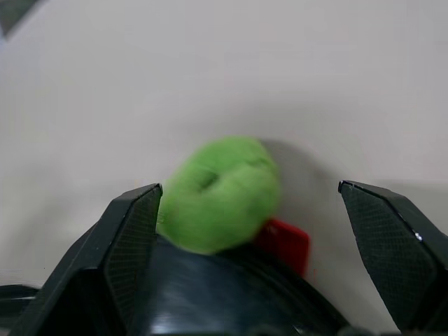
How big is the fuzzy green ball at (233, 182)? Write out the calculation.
Actual size ≈ 5.6 cm
Edges: (175, 245), (265, 149)
Apparent size = √((265 − 175)² + (245 − 149)²) = 132 px
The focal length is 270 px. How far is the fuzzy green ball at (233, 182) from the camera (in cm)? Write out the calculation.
Distance from the camera = focal length × actual size ÷ apparent size = 270 × 5.6 ÷ 132 = 11.5 cm
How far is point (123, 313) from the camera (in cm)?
6.6
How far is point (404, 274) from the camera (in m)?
0.068
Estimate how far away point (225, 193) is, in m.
0.104
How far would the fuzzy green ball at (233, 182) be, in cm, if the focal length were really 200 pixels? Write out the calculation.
Distance from the camera = focal length × actual size ÷ apparent size = 200 × 5.6 ÷ 132 = 8.5 cm
